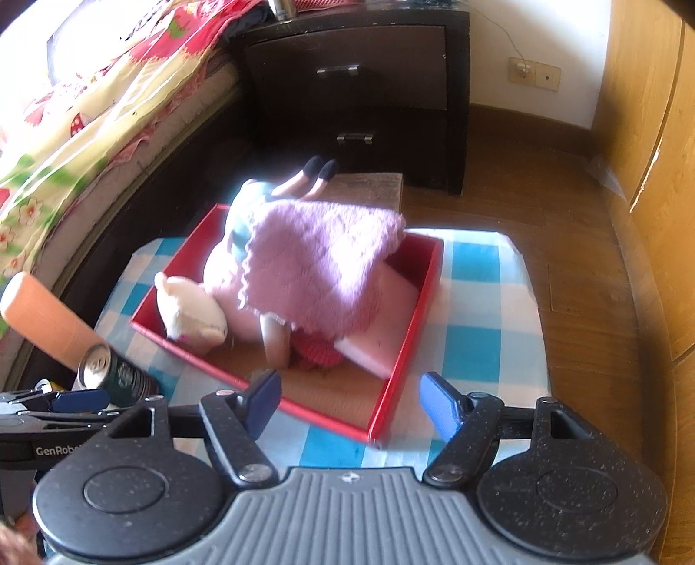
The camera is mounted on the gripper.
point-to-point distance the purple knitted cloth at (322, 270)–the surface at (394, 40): 21.5 in
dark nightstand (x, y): (361, 87)
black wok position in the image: not in the image
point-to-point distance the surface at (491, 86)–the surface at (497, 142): 7.8 in
